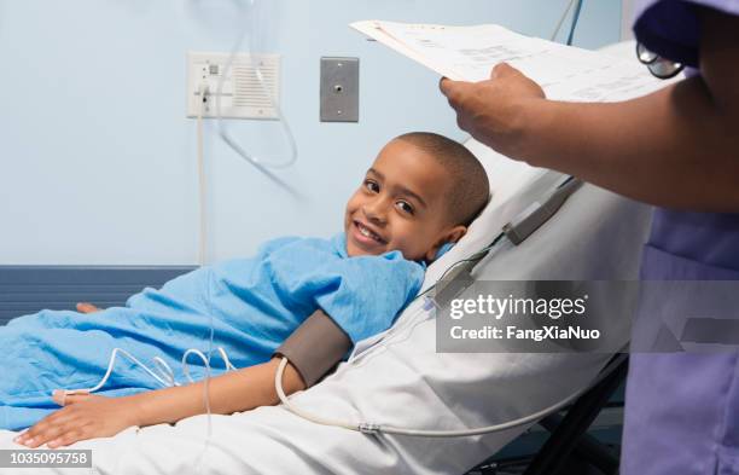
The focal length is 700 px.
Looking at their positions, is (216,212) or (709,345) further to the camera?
(216,212)

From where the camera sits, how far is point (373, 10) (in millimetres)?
1630

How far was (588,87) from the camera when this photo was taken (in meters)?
0.90

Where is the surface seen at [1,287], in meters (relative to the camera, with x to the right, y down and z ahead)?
(-0.81, 0.11, 1.54)

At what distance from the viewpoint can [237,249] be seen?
1647mm

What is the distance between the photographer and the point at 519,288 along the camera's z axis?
0.81 m

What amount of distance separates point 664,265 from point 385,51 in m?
1.19

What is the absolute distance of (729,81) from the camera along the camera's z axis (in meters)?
0.43

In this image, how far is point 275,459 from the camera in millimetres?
763

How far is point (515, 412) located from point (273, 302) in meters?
0.41

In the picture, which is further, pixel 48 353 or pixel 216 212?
pixel 216 212

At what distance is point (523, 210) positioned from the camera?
0.95 metres

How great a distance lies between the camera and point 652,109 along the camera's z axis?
0.49 m

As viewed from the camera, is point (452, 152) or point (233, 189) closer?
point (452, 152)

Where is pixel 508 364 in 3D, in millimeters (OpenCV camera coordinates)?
(158, 144, 793)

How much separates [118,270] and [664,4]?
1.38 metres

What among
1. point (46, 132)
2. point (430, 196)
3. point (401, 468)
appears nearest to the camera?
point (401, 468)

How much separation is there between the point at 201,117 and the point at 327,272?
0.73m

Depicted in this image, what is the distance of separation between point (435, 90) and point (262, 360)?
88cm

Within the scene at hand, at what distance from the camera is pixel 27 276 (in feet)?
5.08

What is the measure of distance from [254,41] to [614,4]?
886 mm

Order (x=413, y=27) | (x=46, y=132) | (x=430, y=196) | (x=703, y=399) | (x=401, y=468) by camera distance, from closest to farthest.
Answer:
(x=703, y=399)
(x=401, y=468)
(x=413, y=27)
(x=430, y=196)
(x=46, y=132)

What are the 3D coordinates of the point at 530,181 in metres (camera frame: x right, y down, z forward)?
(0.24, -0.08, 1.04)
